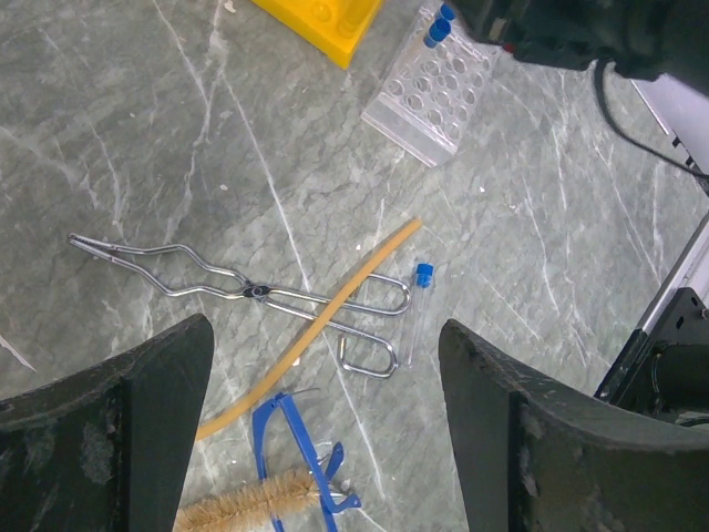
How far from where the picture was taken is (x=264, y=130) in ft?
1.15

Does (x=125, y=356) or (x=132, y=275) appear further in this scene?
(x=132, y=275)

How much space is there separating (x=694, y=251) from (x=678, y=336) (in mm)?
108

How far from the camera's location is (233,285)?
1.067 feet

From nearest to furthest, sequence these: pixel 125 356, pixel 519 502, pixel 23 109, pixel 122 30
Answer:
1. pixel 519 502
2. pixel 125 356
3. pixel 23 109
4. pixel 122 30

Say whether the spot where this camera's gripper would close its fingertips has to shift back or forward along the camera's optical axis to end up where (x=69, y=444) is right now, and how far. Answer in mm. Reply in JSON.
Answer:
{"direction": "back", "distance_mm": 79}

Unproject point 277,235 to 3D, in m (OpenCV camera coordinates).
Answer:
(-0.055, -0.022, 0.343)

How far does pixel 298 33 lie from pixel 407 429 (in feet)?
1.04

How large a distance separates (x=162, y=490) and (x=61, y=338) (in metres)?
0.22

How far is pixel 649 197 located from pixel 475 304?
0.27 m

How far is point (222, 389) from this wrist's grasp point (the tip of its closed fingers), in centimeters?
19.1

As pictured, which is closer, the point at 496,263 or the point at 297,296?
the point at 297,296

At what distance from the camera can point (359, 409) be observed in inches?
13.70

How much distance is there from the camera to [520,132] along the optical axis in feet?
1.49

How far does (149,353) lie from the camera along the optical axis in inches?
4.18

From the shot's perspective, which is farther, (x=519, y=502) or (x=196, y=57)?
(x=196, y=57)

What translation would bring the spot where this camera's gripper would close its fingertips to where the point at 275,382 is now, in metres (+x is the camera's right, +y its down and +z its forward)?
(-0.045, 0.061, 0.175)

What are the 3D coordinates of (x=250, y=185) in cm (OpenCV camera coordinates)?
(-7.4, -5.7, 34.1)

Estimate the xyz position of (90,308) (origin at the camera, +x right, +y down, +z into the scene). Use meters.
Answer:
(-0.162, 0.026, 0.288)

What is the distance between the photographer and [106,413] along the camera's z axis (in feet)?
0.27

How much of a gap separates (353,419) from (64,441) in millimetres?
292

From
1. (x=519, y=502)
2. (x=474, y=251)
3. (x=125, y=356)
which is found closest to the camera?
(x=519, y=502)

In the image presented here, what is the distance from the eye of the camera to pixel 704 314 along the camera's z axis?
1.654 feet

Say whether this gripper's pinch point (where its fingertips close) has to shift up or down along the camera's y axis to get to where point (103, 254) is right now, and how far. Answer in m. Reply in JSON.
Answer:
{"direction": "up", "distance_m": 0.026}

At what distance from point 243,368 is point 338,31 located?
0.868 ft

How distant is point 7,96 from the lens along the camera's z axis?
28.8 centimetres

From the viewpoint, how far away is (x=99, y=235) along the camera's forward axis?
0.973ft
